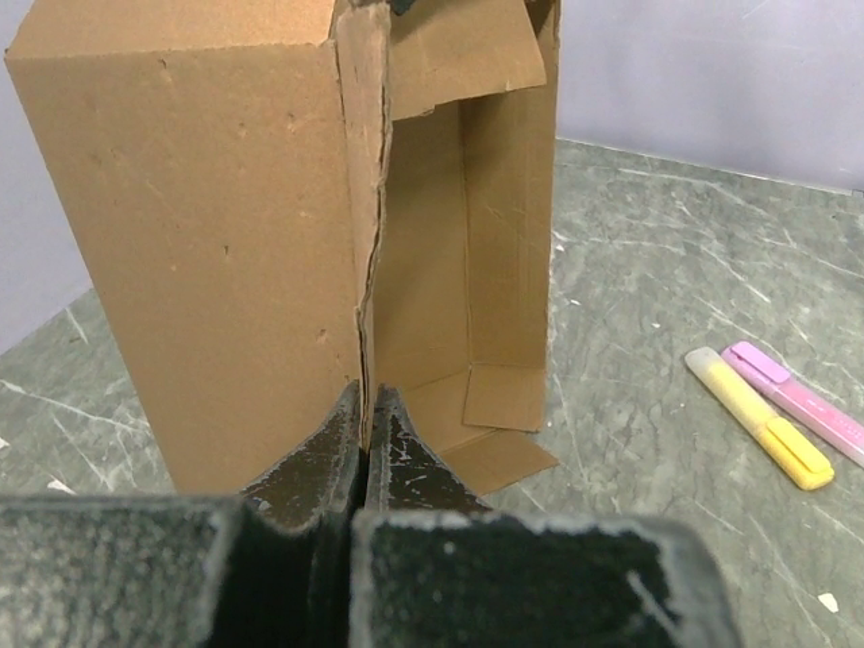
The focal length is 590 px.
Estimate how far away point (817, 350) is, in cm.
43.7
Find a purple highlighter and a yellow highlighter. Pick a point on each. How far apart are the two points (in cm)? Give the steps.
Purple highlighter: pixel (857, 442), depth: about 36.8 cm
Yellow highlighter: pixel (801, 459), depth: about 36.0 cm
Offset in the image plane: about 4.3 cm
Depth offset = 36.8 - 36.0 = 0.8 cm
Distance = sqrt(offset in the image plane^2 + depth offset^2) = sqrt(4.3^2 + 0.8^2) = 4.4 cm
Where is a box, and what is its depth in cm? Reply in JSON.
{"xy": [296, 147], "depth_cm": 14.4}
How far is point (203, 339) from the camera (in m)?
0.20
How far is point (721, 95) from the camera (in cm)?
62.1
